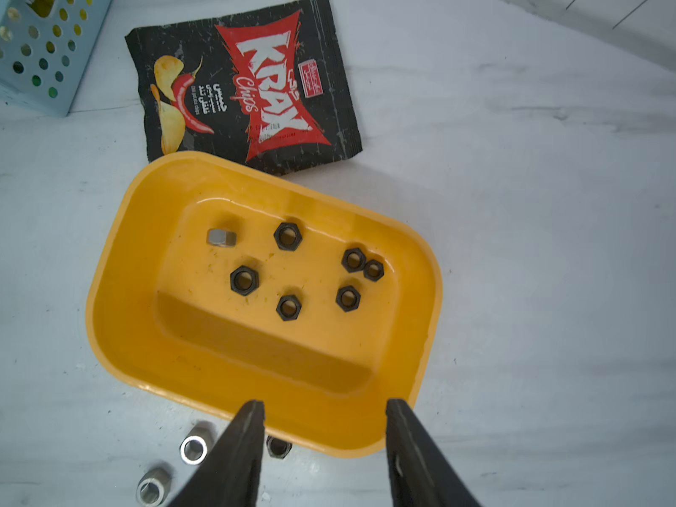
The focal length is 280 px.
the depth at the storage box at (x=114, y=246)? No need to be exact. The storage box at (x=114, y=246) sits about 20 cm away.
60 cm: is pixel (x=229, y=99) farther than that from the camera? No
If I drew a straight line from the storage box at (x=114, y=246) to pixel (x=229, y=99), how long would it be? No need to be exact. Straight line: 16 cm.
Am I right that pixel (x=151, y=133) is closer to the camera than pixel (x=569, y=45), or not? Yes
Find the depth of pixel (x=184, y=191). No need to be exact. About 24 cm from the camera.
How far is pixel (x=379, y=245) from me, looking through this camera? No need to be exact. Maybe 26 cm.
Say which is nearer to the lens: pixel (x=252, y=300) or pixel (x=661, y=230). Pixel (x=252, y=300), it seems.
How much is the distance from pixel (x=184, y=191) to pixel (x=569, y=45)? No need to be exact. Estimated: 42 cm.
